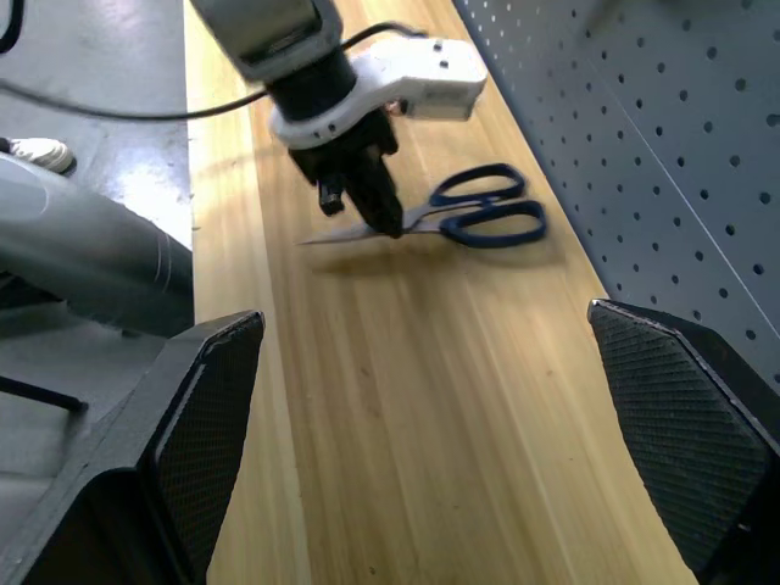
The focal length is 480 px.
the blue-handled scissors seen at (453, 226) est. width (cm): 9.4
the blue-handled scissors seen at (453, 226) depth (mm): 358
